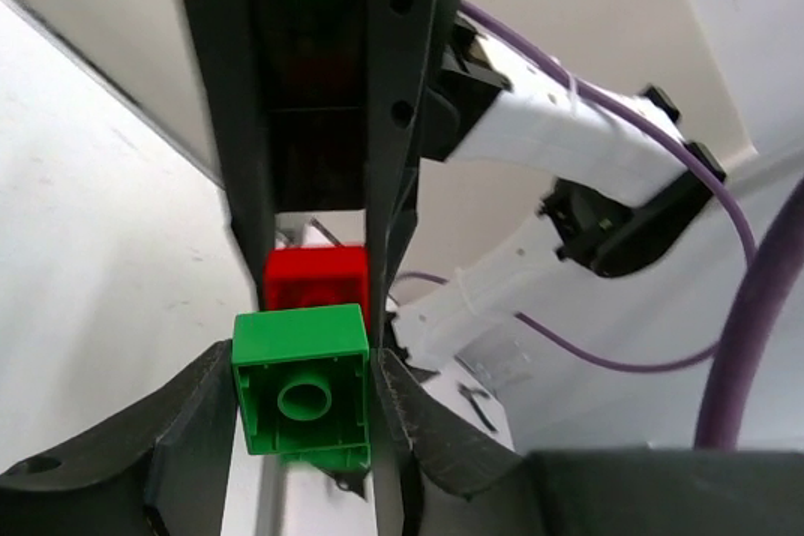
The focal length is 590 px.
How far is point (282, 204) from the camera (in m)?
0.250
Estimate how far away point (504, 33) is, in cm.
34.9
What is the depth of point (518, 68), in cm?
34.7
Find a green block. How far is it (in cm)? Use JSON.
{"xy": [299, 361], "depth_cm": 14.1}
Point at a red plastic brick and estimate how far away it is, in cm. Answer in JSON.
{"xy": [302, 275], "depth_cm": 18.5}
